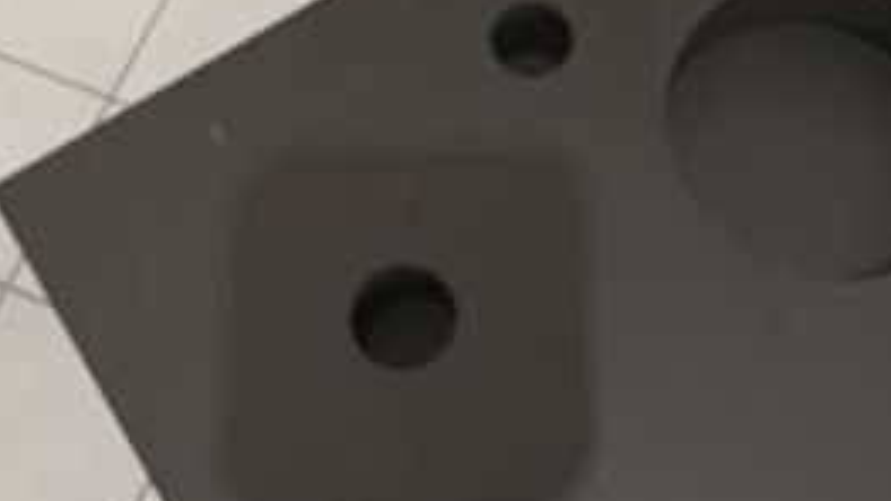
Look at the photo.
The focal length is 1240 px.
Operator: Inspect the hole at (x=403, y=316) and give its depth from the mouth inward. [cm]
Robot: 2.0 centimetres
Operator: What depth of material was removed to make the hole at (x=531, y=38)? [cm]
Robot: 1.8 centimetres
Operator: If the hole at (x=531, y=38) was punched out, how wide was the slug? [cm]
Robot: 1.2 centimetres
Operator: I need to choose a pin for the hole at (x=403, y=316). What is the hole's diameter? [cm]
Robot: 1.4 centimetres
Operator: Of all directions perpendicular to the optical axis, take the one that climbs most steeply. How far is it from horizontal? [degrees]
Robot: 16 degrees
